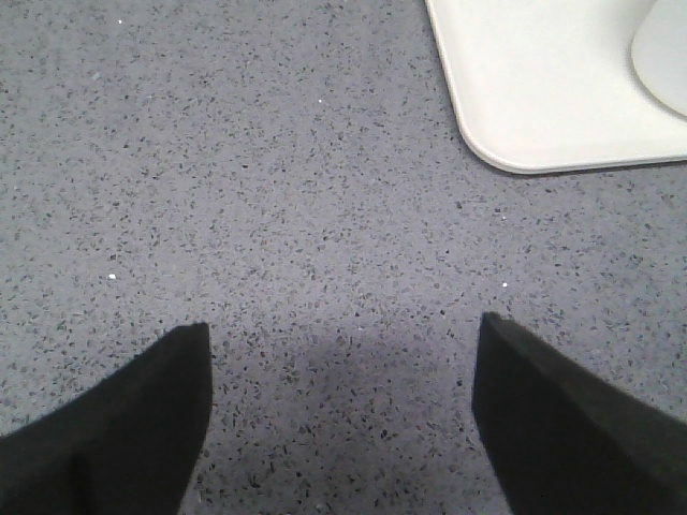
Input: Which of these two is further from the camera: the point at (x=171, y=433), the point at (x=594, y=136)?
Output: I think the point at (x=594, y=136).
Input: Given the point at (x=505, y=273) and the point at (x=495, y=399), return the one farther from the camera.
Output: It would be the point at (x=505, y=273).
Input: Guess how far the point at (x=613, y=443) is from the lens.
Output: 0.069 m from the camera.
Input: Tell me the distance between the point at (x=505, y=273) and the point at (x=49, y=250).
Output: About 0.221 m, straight-line.
